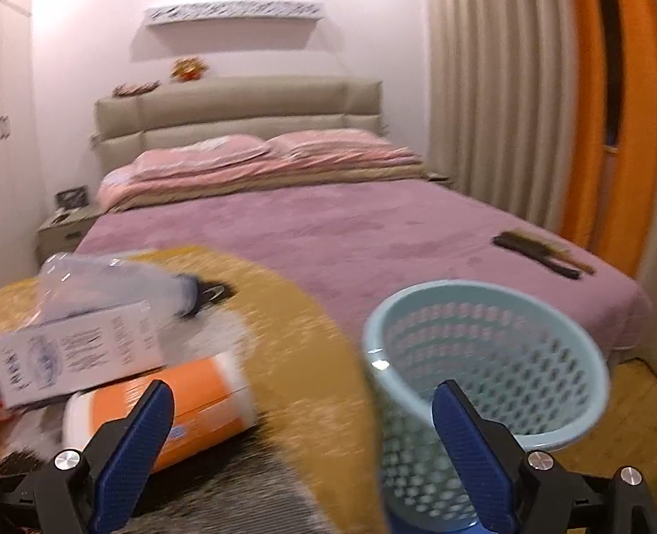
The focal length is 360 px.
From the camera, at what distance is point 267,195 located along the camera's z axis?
1.609 m

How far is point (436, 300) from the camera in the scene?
45.2cm

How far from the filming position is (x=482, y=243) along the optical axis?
1084 mm

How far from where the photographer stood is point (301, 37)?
2201 mm

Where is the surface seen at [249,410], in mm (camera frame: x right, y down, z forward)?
(-47, 86, 202)

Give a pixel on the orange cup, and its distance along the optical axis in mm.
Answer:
(190,410), 180 mm

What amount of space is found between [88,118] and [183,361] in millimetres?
2431

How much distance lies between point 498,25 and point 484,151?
0.875 metres

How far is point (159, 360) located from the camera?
0.227 meters

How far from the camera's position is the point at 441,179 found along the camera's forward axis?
8.492 feet

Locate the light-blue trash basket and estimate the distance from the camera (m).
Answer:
[484, 357], 0.474 m

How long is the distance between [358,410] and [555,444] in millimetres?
163

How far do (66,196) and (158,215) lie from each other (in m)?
1.263

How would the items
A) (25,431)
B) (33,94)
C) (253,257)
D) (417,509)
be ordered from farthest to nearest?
(33,94)
(253,257)
(417,509)
(25,431)

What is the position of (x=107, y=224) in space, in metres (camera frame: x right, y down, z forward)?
(-0.926, -0.195, 1.313)

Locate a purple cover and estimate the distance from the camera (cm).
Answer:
(366, 228), 117.1 cm

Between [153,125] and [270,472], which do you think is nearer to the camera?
[270,472]

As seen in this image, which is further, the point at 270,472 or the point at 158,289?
the point at 158,289

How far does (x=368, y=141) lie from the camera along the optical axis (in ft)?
6.598

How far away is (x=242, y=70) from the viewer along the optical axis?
216.1 centimetres
